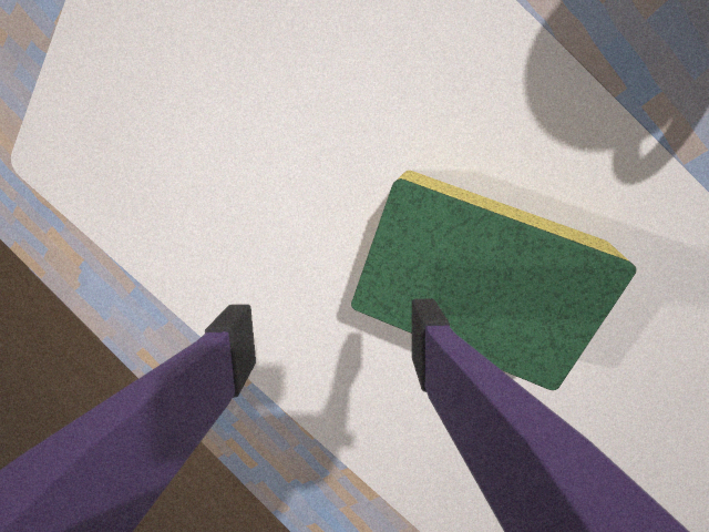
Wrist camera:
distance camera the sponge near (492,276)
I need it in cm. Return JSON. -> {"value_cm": 19.0}
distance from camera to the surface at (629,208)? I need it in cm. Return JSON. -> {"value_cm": 20.0}
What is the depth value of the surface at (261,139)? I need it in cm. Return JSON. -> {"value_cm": 23.6}
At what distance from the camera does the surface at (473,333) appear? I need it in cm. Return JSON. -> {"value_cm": 20.3}
